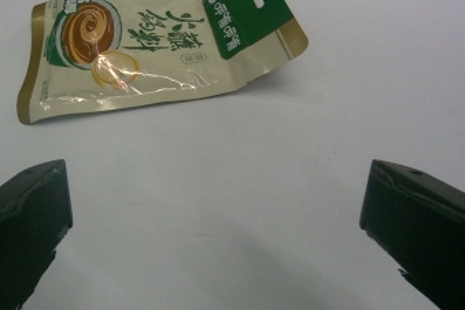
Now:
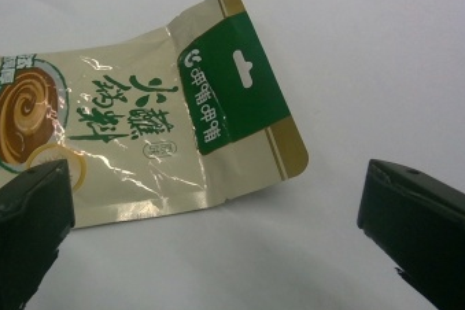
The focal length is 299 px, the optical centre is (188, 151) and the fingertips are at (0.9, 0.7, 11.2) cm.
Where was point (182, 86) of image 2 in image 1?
[207, 17]
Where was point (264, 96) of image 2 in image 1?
[273, 10]
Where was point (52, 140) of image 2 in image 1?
[112, 48]
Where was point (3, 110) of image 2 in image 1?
[70, 30]
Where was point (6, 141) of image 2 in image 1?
[75, 50]
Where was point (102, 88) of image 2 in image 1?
[145, 17]
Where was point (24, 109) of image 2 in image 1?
[88, 27]
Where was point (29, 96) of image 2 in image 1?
[91, 19]
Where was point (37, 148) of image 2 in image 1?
[101, 53]
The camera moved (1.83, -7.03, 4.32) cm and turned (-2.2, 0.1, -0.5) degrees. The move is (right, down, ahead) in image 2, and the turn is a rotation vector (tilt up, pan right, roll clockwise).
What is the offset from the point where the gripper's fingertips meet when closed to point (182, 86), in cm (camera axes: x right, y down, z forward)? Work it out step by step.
Same point in image 1: (207, 17)
Lens distortion: small
Without the rotation = (207, 17) rotated by (2.2, -0.1, 0.5) degrees = (208, 3)
Parallax in y = 3 − 86 = -83 px
Pixels from centre = 3 − 151 = -148 px
Depth = (focal length × move down − pixels from centre × move ahead) / parallax = (299 × (-7.03) − (-148) × 4.32) / (-83) = (-2101.97 − (-639.36)) / (-83) = -1462.61 / (-83) = 17.6 cm
Right of the camera = (x − centre x) × depth / focal length = (182 − 188) × 17.6 / 299 = -0.4 cm
Down from the camera = (y − centre y) × depth / focal length = (86 − 151) × 17.6 / 299 = -3.8 cm
From the fingertips = (right, down, depth) − fingertips = (-0.4, -3.8, 17.6) − (0.9, 0.7, 11.2) = (-1.3, -4.5, 6.4) cm
Between the fingers? no
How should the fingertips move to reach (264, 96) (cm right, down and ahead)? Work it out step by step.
Same point in image 1: (273, 10)
Lens distortion: small
Without the rotation = (273, 10) rotated by (2.2, -0.1, 0.5) degrees = (275, -3)
Parallax in y = -3 − 96 = -99 px
Pixels from centre = -3 − 151 = -154 px
Depth = (focal length × move down − pixels from centre × move ahead) / parallax = (299 × (-7.03) − (-154) × 4.32) / (-99) = (-2101.97 − (-665.28)) / (-99) = -1436.69 / (-99) = 14.5 cm
Right of the camera = (x − centre x) × depth / focal length = (264 − 188) × 14.5 / 299 = 3.7 cm
Down from the camera = (y − centre y) × depth / focal length = (96 − 151) × 14.5 / 299 = -2.7 cm
From the fingertips = (right, down, depth) − fingertips = (3.7, -2.7, 14.5) − (0.9, 0.7, 11.2) = (2.8, -3.4, 3.3) cm
Between the fingers? no
